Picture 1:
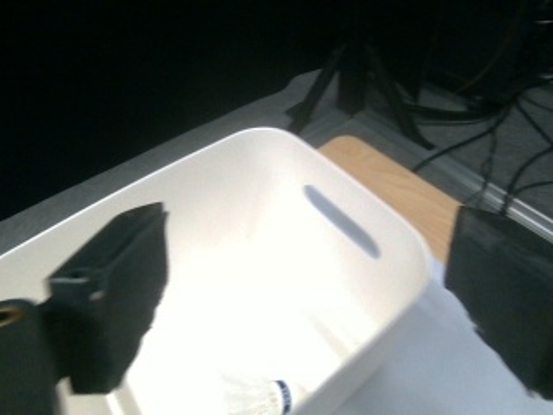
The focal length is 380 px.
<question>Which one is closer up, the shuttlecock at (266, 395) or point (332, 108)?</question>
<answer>the shuttlecock at (266, 395)</answer>
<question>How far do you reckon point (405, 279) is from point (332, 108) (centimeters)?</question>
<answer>141.9 centimetres</answer>
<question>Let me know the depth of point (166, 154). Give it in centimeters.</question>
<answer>134.9 centimetres</answer>
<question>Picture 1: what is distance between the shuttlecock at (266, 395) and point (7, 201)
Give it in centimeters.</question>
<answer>113.1 centimetres</answer>
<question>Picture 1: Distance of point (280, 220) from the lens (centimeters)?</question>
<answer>35.6 centimetres</answer>
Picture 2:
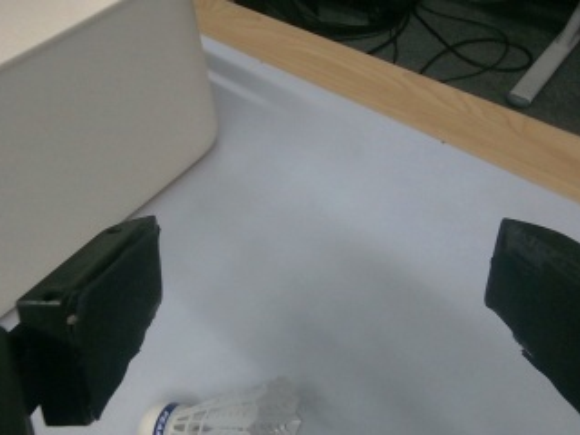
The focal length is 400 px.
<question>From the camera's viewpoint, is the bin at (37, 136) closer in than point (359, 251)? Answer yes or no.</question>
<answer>yes</answer>
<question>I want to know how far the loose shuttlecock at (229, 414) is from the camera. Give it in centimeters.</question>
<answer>17.7 centimetres</answer>
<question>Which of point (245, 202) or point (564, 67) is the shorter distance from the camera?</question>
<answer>point (245, 202)</answer>
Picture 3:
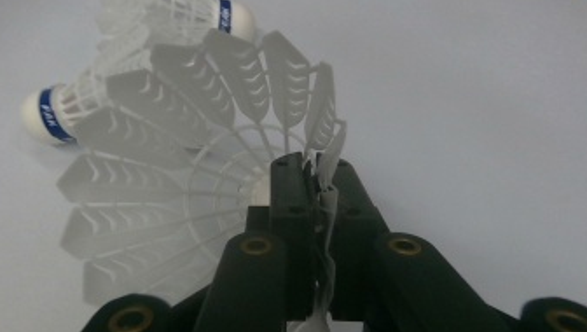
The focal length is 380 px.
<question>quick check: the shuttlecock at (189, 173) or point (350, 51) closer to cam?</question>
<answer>the shuttlecock at (189, 173)</answer>
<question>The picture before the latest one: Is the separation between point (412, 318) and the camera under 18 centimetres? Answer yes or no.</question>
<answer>no</answer>
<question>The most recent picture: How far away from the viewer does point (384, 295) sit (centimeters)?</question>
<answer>6.6 centimetres</answer>
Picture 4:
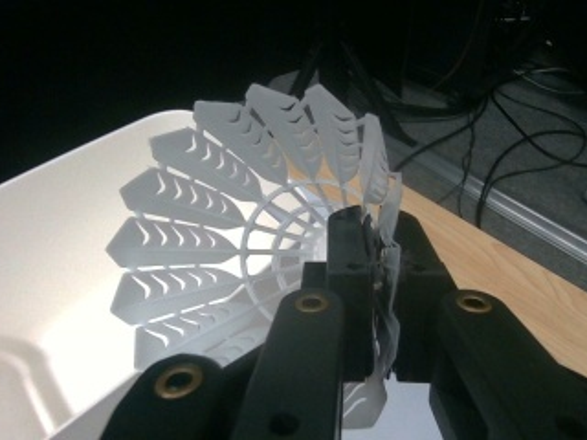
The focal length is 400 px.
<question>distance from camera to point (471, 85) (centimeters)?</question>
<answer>141.0 centimetres</answer>
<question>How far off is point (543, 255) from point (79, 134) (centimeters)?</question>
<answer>136.5 centimetres</answer>
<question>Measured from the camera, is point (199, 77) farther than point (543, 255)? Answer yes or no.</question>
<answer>yes</answer>
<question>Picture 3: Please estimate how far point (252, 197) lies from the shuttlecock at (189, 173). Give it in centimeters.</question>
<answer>3.2 centimetres</answer>
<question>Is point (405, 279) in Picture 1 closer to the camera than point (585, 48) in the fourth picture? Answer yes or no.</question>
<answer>yes</answer>
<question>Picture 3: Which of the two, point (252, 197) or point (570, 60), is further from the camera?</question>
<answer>point (570, 60)</answer>
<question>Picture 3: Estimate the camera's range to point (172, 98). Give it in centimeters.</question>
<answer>14.8 centimetres</answer>
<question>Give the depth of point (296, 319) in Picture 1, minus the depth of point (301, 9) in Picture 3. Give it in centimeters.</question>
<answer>10.6 centimetres</answer>
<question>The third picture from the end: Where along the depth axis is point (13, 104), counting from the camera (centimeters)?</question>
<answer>17.9 centimetres</answer>
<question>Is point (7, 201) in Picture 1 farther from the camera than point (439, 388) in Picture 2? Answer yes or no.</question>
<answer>yes</answer>
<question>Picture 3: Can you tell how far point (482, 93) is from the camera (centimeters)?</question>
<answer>22.8 centimetres</answer>
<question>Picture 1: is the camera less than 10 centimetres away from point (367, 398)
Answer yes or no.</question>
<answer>no</answer>
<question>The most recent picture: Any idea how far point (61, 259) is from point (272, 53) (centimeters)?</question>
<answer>126.2 centimetres</answer>
